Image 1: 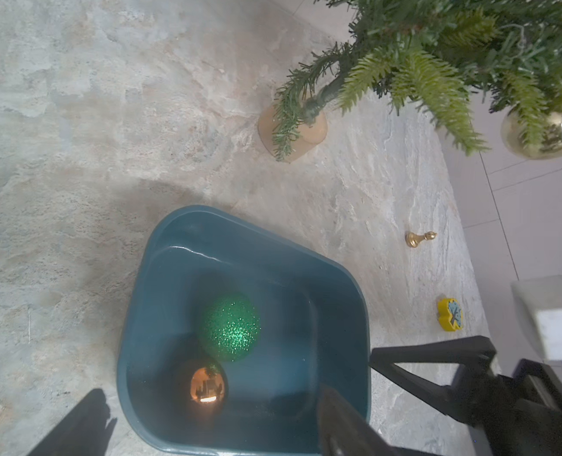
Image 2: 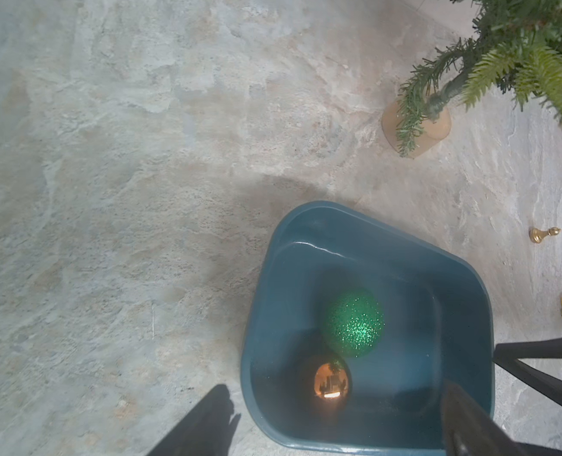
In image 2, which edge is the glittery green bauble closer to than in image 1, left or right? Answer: right
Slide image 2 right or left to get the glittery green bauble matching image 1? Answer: left
